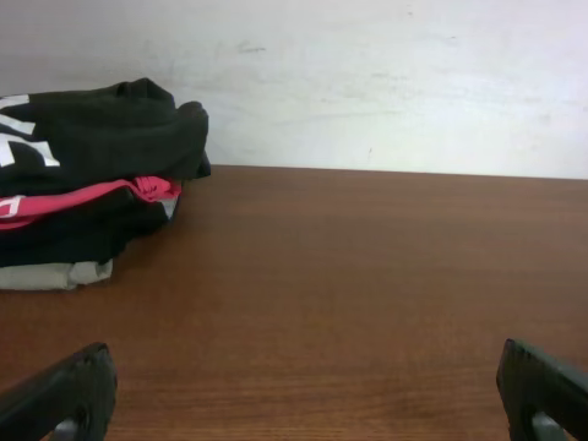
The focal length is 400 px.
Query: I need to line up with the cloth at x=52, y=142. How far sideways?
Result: 241 millimeters left.
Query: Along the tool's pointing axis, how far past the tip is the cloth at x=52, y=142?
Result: Approx. 291 millimeters.
